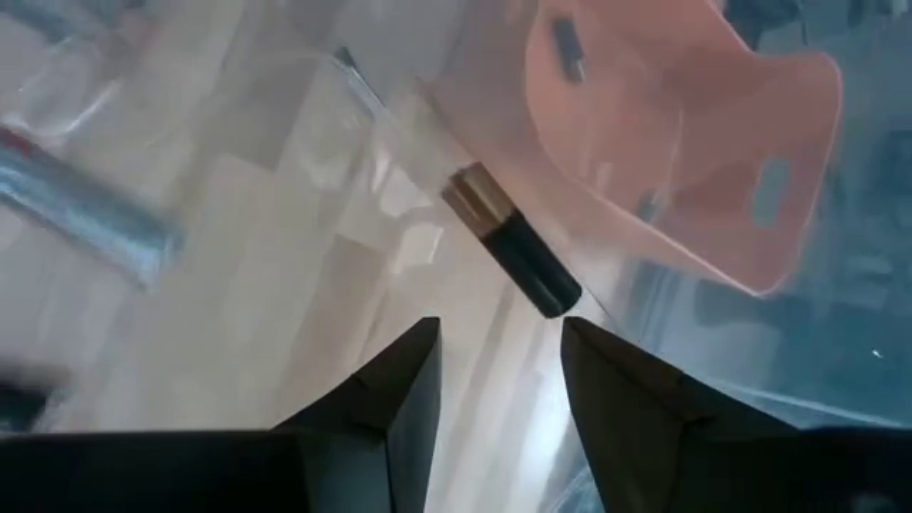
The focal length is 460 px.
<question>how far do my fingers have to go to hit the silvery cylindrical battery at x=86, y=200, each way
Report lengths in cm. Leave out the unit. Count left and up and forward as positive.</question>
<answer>19.2, 0.5, 11.7</answer>
